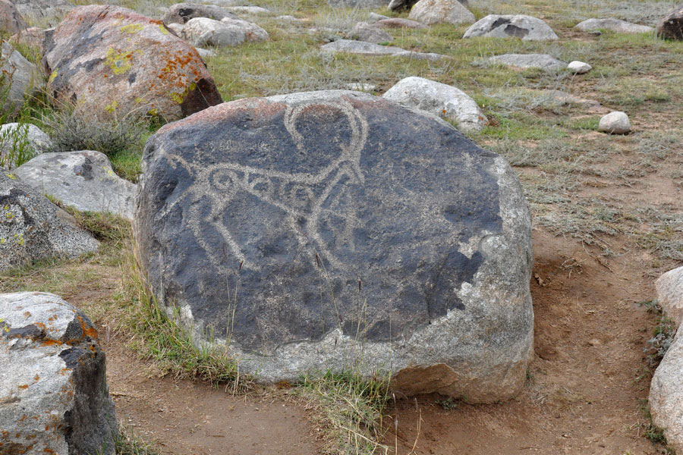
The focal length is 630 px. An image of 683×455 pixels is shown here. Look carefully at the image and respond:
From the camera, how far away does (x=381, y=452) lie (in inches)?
101

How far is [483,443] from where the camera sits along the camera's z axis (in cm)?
282

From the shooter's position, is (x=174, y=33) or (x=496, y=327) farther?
(x=174, y=33)

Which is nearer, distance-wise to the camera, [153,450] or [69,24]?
[153,450]

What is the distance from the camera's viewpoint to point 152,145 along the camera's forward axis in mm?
3311

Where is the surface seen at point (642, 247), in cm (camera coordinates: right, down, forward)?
(208, 14, 432)

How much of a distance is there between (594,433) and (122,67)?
18.5 ft

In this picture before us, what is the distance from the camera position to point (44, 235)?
406 centimetres

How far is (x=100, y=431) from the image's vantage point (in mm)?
2055

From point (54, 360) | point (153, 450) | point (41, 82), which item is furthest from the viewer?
point (41, 82)

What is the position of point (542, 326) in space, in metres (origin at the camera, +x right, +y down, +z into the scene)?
(1.19, 0.58, 3.69)

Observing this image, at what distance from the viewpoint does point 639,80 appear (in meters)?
8.62

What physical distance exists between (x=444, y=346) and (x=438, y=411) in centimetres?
35

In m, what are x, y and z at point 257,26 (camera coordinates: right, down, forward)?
(-1.50, -3.61, 11.21)

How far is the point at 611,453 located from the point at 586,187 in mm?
3019

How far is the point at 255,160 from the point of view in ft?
10.5

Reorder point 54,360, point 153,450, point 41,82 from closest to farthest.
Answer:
point 54,360, point 153,450, point 41,82

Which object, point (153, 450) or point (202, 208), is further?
point (202, 208)

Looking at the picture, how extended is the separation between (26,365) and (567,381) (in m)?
2.59

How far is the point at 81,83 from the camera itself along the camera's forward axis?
6.64 meters

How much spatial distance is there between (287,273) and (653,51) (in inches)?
375

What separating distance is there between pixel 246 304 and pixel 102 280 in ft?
4.46

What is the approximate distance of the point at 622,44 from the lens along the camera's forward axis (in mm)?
10711
